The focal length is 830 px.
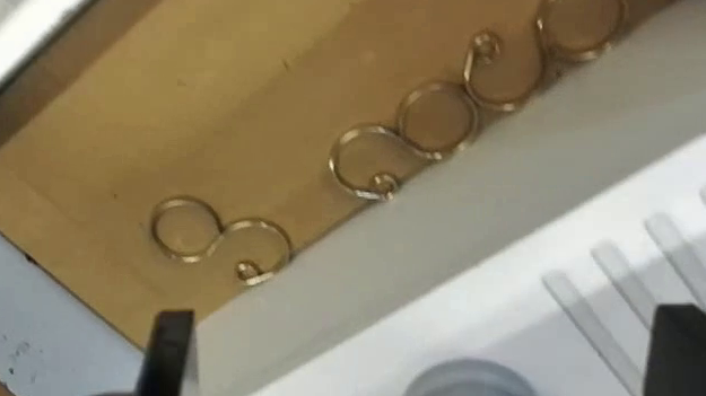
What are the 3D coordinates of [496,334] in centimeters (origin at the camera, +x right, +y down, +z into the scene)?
(5.0, 4.8, 29.2)

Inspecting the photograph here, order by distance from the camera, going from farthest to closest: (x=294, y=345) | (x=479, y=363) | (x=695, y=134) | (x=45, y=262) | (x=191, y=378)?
(x=45, y=262), (x=294, y=345), (x=479, y=363), (x=695, y=134), (x=191, y=378)

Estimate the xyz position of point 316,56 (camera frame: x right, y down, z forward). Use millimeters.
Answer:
(-16, -59, 353)

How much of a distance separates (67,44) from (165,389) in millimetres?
264

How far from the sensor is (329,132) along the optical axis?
37.1 centimetres

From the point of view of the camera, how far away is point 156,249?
405 millimetres

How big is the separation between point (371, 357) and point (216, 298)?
140 mm

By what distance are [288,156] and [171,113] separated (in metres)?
0.06

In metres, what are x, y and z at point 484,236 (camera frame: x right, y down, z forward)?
(0.046, 0.014, 0.297)

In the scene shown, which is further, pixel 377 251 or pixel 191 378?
pixel 377 251

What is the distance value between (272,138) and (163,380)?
0.25 meters

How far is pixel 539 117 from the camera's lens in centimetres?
34.5

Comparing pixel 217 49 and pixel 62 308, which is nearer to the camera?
pixel 217 49

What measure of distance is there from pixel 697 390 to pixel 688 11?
21.7cm

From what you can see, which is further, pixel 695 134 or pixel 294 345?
pixel 294 345

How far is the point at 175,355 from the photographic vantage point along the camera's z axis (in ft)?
0.43

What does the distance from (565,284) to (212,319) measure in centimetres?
20.2

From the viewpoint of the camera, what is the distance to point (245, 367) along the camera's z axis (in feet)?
1.13

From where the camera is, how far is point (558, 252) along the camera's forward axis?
10.87 inches

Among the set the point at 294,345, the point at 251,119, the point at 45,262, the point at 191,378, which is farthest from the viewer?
the point at 45,262

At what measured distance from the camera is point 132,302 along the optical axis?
0.42 m

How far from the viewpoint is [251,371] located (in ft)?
1.11

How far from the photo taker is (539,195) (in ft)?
0.97
